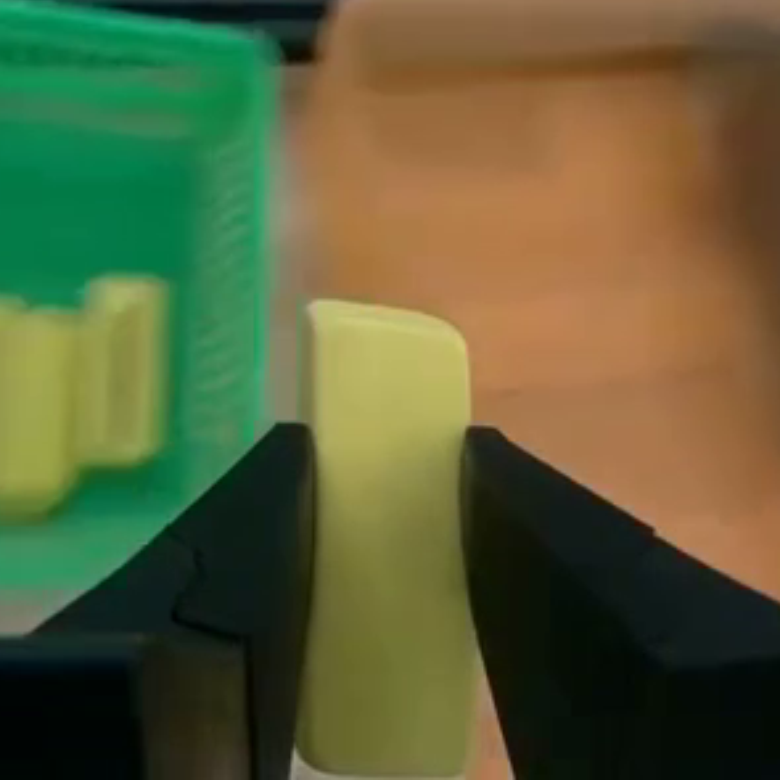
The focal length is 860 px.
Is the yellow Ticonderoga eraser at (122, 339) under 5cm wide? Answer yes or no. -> yes
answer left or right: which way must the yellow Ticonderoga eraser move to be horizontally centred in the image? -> right
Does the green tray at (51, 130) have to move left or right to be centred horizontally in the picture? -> right
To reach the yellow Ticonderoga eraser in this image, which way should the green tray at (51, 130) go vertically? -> down
